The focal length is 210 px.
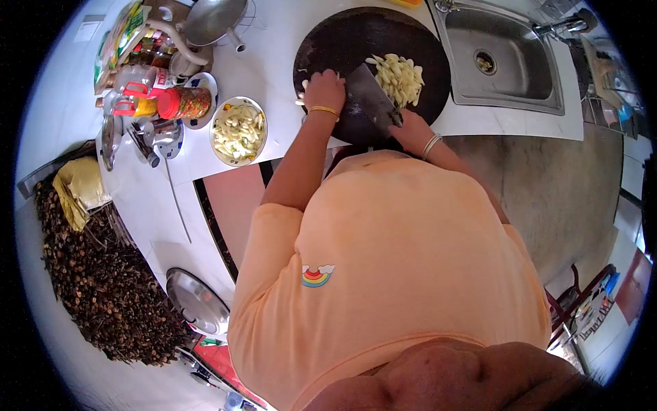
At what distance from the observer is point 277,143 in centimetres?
56.0

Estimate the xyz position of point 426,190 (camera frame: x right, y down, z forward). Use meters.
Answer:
(0.104, -0.019, 0.228)

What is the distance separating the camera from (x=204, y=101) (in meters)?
0.48

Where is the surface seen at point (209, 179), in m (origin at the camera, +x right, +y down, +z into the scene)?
(-0.489, -0.107, 0.700)

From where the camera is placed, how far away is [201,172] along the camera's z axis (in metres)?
0.65

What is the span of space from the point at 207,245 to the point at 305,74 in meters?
0.74

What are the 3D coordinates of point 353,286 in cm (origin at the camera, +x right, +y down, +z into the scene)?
(1.4, 6.9, 17.3)

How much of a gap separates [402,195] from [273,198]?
0.21 m

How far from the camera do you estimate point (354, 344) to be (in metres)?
0.15

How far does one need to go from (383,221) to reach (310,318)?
114 millimetres

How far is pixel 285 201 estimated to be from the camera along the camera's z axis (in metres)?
0.33

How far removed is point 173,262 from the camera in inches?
33.59

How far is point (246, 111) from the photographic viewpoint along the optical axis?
0.50 meters

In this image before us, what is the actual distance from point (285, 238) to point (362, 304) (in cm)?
14.7

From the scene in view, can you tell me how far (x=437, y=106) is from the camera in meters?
0.42

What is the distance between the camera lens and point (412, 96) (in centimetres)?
40.5

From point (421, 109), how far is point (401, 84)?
7.7 centimetres
